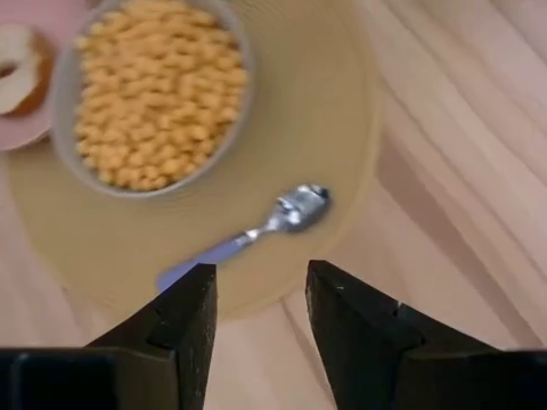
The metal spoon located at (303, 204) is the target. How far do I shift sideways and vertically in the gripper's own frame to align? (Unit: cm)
right: 4.6 cm; down: 4.3 cm
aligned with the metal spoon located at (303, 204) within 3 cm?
nope
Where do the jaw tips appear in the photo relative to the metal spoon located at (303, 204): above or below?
below
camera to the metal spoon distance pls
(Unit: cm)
roughly 28.6 cm
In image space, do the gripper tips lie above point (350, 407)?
yep
